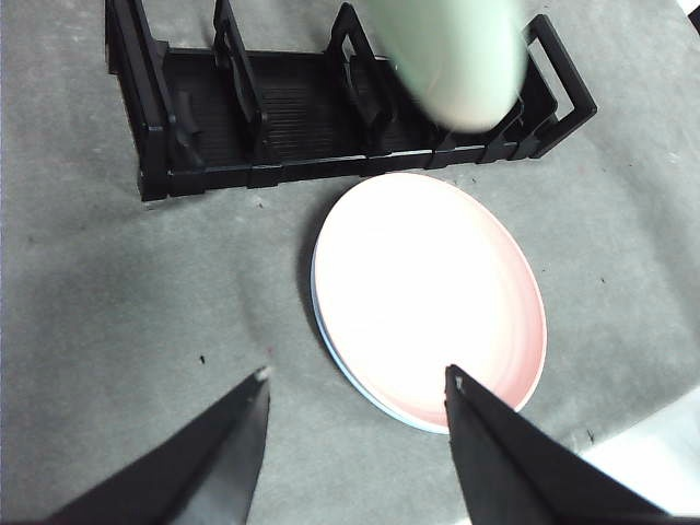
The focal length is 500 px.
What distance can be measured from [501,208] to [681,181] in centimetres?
31.5

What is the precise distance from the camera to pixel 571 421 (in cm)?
41.5

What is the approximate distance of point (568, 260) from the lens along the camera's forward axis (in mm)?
491

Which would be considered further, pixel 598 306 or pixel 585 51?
pixel 585 51

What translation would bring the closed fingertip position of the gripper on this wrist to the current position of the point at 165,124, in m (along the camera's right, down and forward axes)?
(-0.109, -0.108, 0.157)

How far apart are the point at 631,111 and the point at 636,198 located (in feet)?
0.481

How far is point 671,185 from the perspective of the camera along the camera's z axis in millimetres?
618

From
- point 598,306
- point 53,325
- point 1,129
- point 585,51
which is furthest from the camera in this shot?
point 585,51

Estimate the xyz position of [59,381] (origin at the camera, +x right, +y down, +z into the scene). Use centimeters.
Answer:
(-16.7, 6.6, 27.9)

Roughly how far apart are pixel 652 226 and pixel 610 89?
20.3cm

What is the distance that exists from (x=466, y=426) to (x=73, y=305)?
0.273m

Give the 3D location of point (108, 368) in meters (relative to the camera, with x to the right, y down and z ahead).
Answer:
(-0.145, 0.061, 0.291)

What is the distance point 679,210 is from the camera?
1.984 feet

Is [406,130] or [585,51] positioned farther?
[585,51]

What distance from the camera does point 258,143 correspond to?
1.116 ft

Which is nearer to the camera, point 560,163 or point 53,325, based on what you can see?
point 53,325

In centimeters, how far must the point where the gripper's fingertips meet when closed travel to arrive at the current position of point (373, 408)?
23.7

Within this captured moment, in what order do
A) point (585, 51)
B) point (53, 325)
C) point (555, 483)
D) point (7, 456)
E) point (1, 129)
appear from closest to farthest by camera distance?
point (555, 483) < point (7, 456) < point (53, 325) < point (1, 129) < point (585, 51)

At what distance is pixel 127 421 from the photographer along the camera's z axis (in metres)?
0.284

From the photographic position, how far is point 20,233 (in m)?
0.300

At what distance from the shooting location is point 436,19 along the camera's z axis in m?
0.164

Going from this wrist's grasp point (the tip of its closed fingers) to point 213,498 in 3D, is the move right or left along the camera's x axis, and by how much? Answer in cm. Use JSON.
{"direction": "left", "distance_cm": 2.6}

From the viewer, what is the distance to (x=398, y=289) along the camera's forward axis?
39.5cm

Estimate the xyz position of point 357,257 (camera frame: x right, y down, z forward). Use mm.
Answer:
(-1, -4, 390)

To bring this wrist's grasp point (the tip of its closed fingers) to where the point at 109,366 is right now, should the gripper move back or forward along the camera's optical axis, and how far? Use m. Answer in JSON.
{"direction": "forward", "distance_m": 0.168}

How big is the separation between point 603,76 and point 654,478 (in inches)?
19.37

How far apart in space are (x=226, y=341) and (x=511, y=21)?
247 mm
